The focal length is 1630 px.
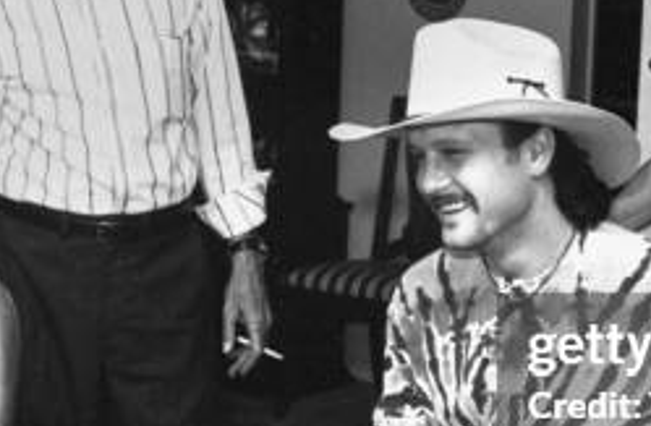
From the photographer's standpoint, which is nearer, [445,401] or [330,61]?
[445,401]

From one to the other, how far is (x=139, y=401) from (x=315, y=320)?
3188mm

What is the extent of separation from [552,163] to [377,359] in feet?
11.8

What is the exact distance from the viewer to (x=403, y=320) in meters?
2.14

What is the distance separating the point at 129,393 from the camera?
2.61 metres

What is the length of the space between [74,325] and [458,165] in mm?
836

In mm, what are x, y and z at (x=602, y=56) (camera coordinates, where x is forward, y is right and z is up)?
(5838, 996, 563)

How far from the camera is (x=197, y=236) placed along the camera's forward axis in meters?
2.67

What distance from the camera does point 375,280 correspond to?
5.25 metres

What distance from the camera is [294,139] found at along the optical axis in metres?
5.96

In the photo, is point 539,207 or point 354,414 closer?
point 539,207

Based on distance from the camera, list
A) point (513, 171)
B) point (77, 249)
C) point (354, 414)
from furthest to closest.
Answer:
point (354, 414) → point (77, 249) → point (513, 171)

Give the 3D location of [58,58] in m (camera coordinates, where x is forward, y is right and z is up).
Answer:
(2.58, -0.42, 0.24)

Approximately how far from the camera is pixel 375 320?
5143mm

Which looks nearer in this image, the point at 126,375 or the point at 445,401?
the point at 445,401

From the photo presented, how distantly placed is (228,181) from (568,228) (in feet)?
2.63

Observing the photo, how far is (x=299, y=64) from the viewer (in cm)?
595

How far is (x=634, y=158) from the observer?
2155 millimetres

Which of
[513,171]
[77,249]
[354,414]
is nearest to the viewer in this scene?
[513,171]

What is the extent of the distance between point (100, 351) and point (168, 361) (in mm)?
109

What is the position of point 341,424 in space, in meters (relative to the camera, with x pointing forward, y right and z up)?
(5.44, 0.05, -0.70)

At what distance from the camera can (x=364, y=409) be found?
567 cm

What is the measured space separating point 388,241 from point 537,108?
13.1ft
